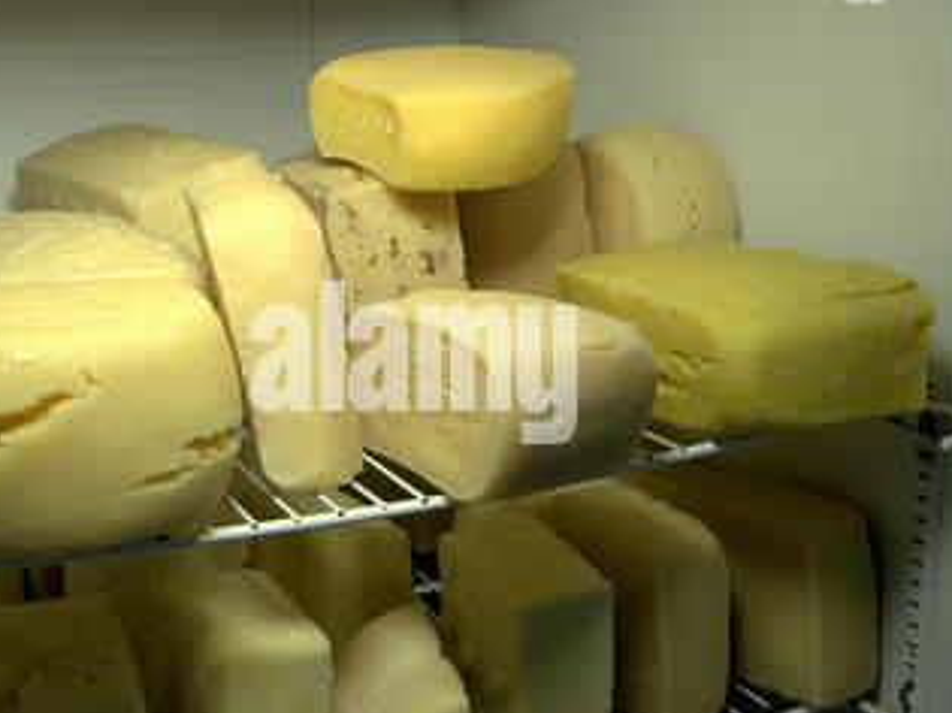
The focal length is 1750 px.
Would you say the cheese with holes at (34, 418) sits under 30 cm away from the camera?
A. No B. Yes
A
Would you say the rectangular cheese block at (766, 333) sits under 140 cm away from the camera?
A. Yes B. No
A
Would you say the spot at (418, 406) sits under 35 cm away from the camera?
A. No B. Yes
A
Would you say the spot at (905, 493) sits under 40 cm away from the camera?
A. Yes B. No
B
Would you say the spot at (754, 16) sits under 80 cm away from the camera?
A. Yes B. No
B
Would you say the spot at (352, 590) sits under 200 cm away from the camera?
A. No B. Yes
B
